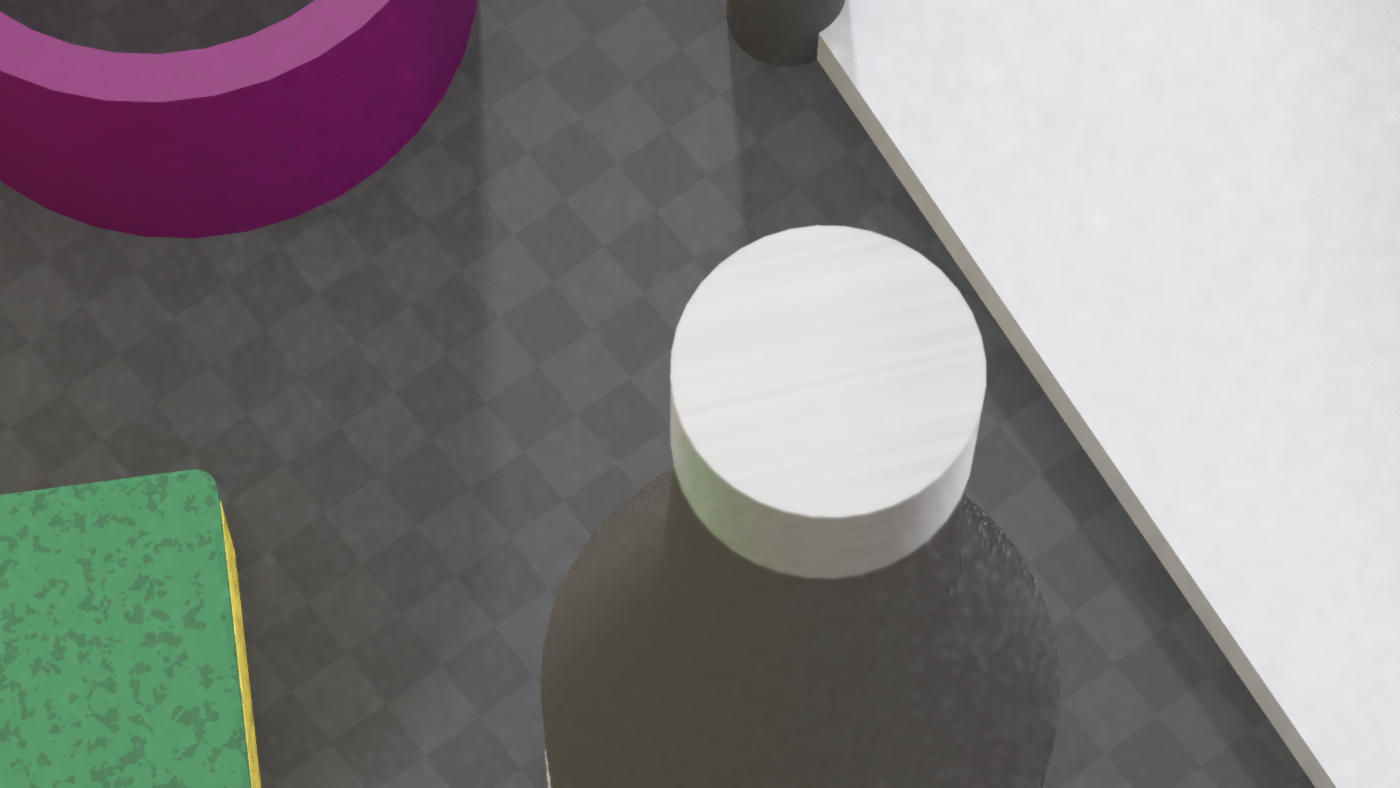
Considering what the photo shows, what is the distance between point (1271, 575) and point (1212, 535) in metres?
0.01

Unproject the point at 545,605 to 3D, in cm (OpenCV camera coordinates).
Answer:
(-2.3, 3.2, 63.8)

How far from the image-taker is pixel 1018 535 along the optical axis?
0.64 metres

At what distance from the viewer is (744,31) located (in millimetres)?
667

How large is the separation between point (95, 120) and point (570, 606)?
0.17m

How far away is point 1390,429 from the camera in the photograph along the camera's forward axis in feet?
2.10

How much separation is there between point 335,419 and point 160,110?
0.194ft

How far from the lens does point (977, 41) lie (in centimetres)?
66.4

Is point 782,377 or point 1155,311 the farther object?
point 1155,311

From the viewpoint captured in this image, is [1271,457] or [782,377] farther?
[1271,457]

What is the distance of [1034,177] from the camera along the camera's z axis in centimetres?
65.5

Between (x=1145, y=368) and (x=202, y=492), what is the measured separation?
14.4 centimetres

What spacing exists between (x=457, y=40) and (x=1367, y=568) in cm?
16.3

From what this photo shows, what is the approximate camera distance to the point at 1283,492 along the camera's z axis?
2.086 ft

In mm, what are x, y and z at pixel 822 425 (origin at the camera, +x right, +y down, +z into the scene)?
(12, 3, 400)

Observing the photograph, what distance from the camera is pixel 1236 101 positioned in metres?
0.66

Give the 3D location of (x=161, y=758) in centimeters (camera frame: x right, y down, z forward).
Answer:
(-7.6, 5.1, 59.7)

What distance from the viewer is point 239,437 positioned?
64.8 centimetres

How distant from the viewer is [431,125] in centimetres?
66.8

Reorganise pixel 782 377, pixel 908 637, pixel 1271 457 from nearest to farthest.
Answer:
pixel 782 377, pixel 908 637, pixel 1271 457

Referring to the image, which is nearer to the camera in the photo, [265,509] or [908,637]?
[908,637]

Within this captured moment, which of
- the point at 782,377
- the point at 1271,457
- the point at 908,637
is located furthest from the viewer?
the point at 1271,457

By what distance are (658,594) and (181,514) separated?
0.568 ft
